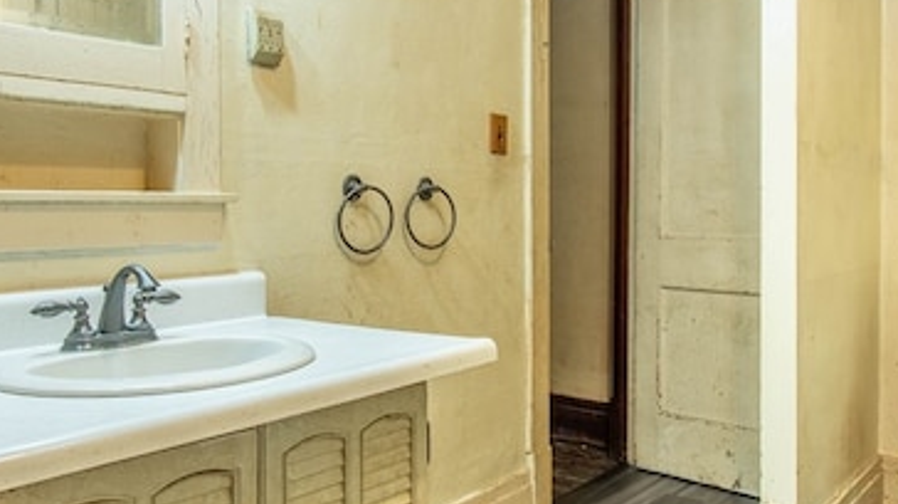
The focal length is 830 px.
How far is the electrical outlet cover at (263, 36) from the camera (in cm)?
169.4
